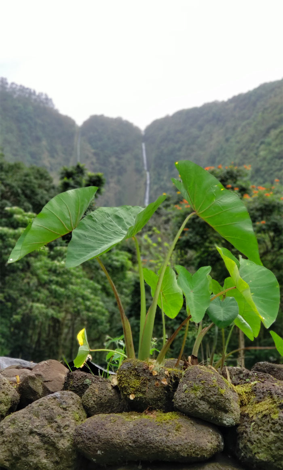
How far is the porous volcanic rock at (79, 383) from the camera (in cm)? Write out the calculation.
Edge pixels: (63, 390), (99, 377)
Actual span ≈ 15.6 cm
Apparent span = sqrt((99 - 63)^2 + (390 - 377)^2) = 38 px
Focal length ≈ 350 px
Depth = focal length * actual span / apparent span = 350 * 15.6 / 38 = 143.7 cm
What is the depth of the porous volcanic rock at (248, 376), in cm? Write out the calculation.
Edge pixels: (223, 376), (282, 380)
Actual span ≈ 24.9 cm
Apparent span = sqrt((282 - 223)^2 + (380 - 376)^2) = 59 px
Depth = focal length * actual span / apparent span = 350 * 24.9 / 59 = 147.7 cm
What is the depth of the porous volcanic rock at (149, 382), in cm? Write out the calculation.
Edge pixels: (116, 376), (181, 376)
Actual span ≈ 24.4 cm
Apparent span = 181 - 116 = 65 px
Depth = focal length * actual span / apparent span = 350 * 24.4 / 65 = 131.4 cm
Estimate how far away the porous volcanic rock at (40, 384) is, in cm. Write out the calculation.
Edge pixels: (18, 391), (67, 369)
Actual span ≈ 22.6 cm
Apparent span = sqrt((67 - 18)^2 + (391 - 369)^2) = 54 px
Depth = focal length * actual span / apparent span = 350 * 22.6 / 54 = 146.5 cm
